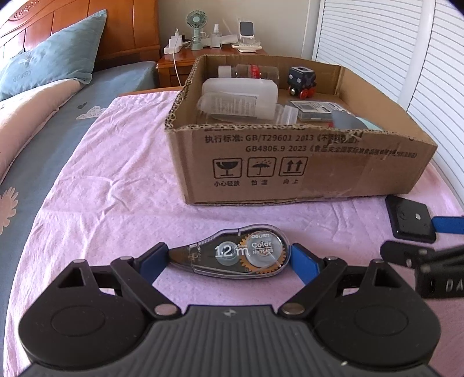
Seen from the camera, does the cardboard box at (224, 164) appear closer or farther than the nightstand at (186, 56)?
Closer
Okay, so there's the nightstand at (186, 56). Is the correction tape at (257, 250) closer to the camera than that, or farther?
Closer
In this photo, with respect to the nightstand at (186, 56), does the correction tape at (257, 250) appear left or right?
Right
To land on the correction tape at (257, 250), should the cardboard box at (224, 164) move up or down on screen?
Down
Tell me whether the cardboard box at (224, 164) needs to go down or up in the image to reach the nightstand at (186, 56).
Up
